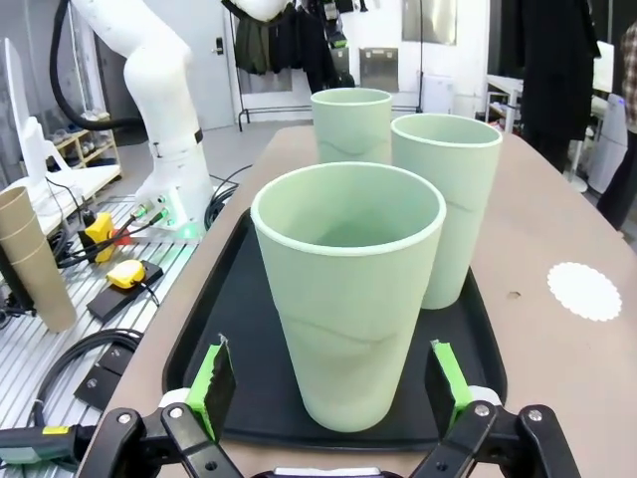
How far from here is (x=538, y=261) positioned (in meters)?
0.366

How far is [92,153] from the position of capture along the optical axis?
2.626m

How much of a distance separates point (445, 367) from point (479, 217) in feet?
0.590

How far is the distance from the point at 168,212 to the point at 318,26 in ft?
10.716

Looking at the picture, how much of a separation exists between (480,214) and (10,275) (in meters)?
0.598

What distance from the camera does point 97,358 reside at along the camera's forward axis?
460 mm

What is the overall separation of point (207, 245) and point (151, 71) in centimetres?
34.8

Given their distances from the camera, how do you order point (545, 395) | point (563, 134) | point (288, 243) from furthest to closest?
point (563, 134)
point (545, 395)
point (288, 243)

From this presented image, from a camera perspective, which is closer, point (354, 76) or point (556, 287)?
point (556, 287)

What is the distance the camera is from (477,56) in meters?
3.363

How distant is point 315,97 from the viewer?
365mm

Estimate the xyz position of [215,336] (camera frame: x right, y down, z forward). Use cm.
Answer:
(-9.3, 7.6, 30.4)

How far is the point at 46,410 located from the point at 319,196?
1.651 ft

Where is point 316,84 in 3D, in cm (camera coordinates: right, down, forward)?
(-4.9, -175.8, 353.0)

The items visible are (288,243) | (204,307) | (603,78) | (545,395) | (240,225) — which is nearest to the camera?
(288,243)

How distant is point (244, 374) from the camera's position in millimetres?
270

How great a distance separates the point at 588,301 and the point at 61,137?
329.1 cm

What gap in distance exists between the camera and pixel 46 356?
17.83 inches

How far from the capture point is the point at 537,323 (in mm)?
293

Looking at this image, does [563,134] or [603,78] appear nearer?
[563,134]

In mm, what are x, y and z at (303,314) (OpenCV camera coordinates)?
(-8, 27, 153)

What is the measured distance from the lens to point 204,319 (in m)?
0.318

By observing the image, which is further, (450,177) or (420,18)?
(420,18)
